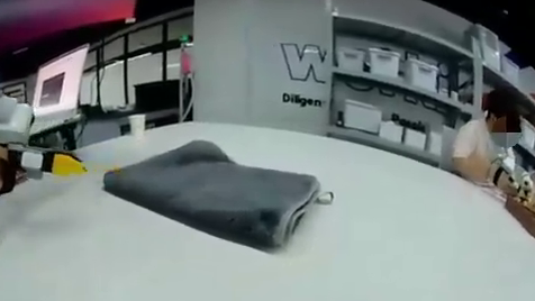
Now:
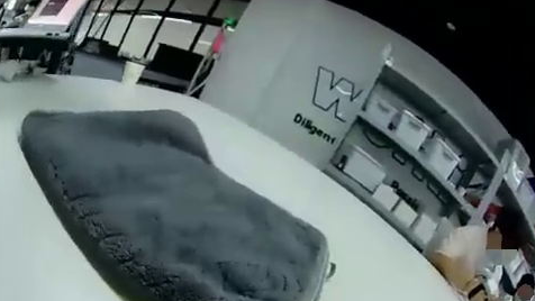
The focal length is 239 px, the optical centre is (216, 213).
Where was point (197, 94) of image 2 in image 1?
[190, 116]
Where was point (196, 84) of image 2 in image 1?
[185, 108]
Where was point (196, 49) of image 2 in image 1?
[169, 77]
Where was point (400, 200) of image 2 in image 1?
[405, 129]
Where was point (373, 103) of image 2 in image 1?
[341, 55]
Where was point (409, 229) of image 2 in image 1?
[424, 151]
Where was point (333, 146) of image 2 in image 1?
[325, 108]
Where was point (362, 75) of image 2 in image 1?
[319, 35]
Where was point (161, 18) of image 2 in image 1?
[123, 62]
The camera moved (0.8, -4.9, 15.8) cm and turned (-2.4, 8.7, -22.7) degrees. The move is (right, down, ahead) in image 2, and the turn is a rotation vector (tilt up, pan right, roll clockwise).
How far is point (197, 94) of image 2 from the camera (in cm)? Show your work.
Same point in image 1: (190, 116)
Lens distortion: too large to triangulate
Depth ≈ 270.9 cm
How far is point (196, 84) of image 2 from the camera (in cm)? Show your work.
Same point in image 1: (185, 108)
Lens distortion: too large to triangulate
Depth ≈ 254.8 cm
